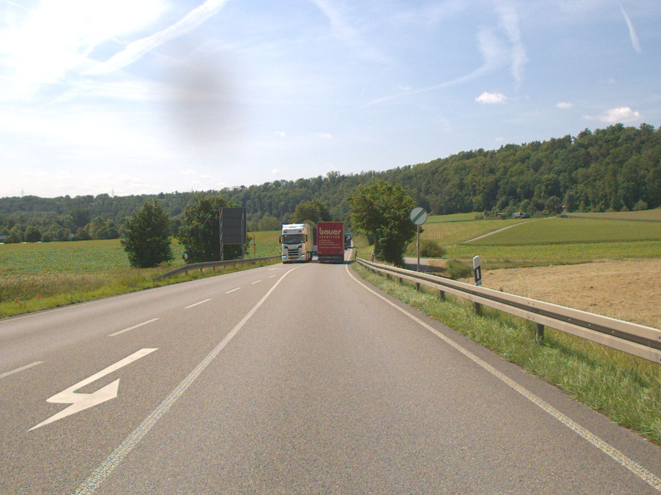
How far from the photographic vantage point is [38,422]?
6343 millimetres

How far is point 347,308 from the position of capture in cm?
1815

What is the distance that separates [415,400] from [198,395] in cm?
222

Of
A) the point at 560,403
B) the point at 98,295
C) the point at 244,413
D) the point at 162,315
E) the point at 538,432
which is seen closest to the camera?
the point at 538,432

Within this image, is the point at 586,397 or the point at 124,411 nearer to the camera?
the point at 124,411

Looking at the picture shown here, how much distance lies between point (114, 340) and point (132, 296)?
12.6 m

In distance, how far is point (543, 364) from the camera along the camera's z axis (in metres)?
8.81

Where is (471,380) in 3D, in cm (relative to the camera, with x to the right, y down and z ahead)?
(161, 145, 836)

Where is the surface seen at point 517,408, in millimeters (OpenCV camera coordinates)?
(1760, 1446, 6878)

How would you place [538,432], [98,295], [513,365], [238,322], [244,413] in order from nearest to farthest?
[538,432] < [244,413] < [513,365] < [238,322] < [98,295]

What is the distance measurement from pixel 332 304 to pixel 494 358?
961cm

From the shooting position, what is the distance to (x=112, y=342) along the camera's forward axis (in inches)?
465

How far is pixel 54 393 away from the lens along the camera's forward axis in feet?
25.4

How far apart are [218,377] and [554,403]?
375cm

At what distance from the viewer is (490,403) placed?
23.4 ft

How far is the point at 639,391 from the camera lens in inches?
278

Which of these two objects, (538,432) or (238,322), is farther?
(238,322)

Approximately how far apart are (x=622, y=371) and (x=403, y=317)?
827 cm

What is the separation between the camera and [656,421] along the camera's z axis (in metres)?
5.91

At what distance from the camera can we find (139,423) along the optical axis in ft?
20.7

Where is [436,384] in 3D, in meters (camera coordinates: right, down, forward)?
(1.17, 1.45, 8.08)

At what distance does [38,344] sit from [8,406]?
5077 millimetres

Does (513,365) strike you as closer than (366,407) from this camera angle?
No
